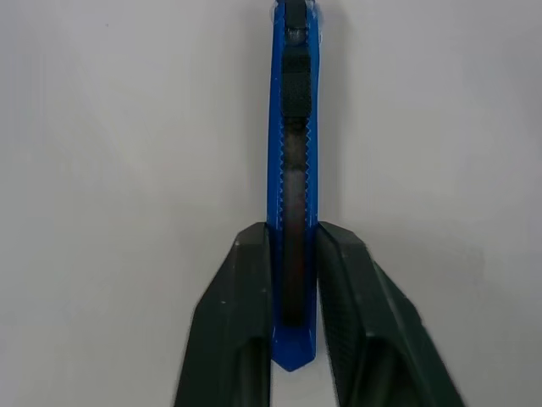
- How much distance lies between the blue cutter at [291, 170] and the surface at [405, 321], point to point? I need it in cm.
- 4.9 centimetres
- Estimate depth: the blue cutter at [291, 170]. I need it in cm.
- 9.4 centimetres
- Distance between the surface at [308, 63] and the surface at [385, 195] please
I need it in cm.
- 4.6 centimetres
